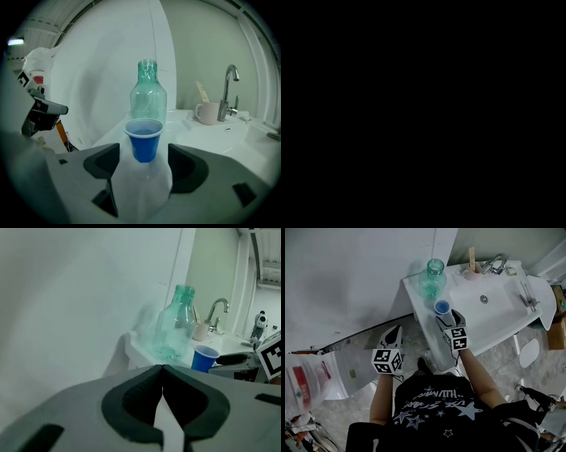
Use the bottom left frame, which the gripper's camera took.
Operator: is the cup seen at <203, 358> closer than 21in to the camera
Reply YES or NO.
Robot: YES
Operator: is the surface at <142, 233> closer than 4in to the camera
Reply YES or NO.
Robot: NO
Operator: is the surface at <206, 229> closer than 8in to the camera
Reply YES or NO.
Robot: NO
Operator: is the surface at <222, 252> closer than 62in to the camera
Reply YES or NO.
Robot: YES
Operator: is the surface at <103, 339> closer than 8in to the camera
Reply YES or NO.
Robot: NO
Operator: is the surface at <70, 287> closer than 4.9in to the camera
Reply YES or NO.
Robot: NO
